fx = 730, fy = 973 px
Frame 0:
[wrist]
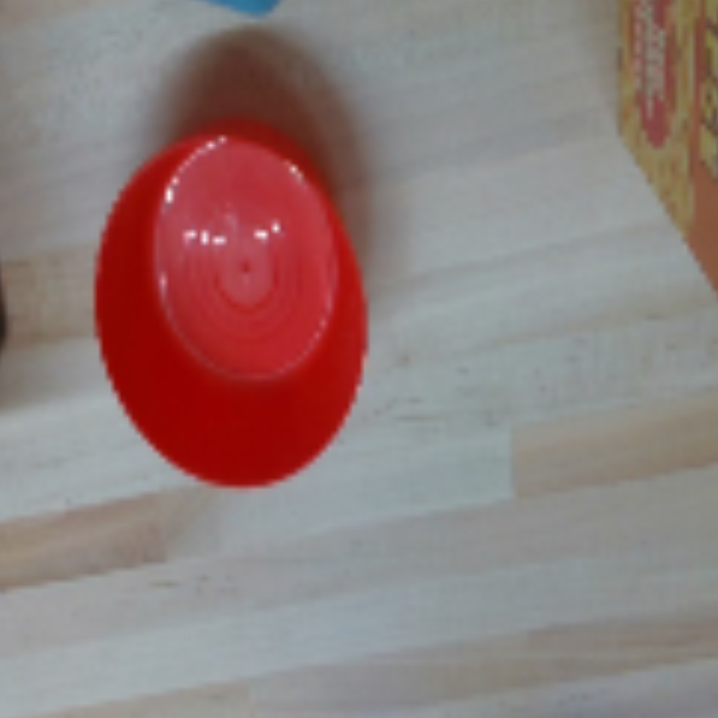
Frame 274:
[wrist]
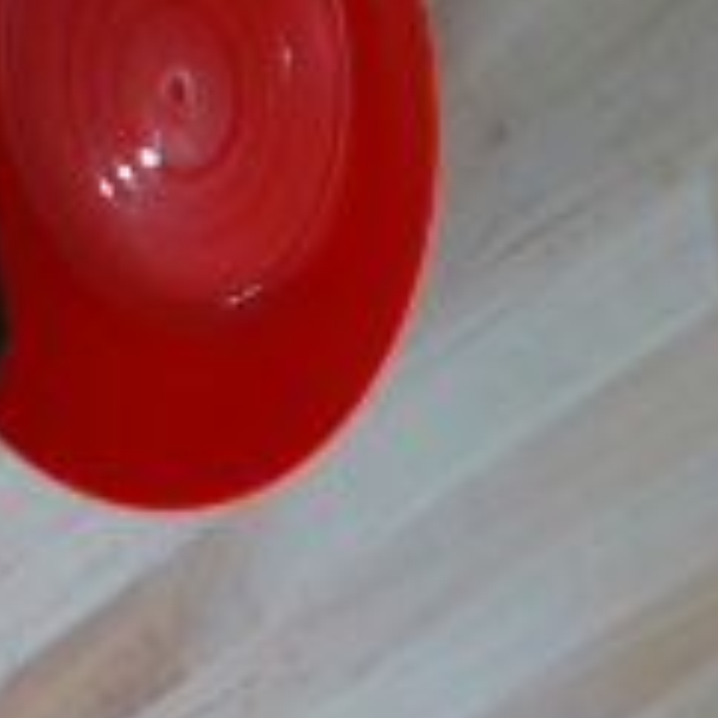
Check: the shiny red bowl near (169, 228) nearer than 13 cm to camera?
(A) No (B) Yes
(A)
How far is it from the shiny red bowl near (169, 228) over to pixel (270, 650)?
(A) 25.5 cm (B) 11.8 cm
(B)
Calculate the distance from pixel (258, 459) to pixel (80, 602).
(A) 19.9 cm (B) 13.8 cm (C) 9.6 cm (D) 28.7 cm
(C)
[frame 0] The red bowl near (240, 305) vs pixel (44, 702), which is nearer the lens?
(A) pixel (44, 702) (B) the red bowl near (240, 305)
(B)
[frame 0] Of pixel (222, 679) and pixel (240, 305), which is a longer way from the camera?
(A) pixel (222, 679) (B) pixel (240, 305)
(A)
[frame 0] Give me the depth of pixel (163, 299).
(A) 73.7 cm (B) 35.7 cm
(B)
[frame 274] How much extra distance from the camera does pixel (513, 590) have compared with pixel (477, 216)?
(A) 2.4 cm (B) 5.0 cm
(B)
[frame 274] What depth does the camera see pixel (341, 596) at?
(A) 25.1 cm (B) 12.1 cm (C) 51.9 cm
(A)
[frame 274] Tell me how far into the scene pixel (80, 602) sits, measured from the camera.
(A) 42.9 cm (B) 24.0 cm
(B)
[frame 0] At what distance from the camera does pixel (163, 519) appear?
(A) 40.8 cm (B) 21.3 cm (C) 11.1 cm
(A)
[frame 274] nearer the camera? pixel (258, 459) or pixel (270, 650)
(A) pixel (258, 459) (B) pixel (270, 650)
(A)
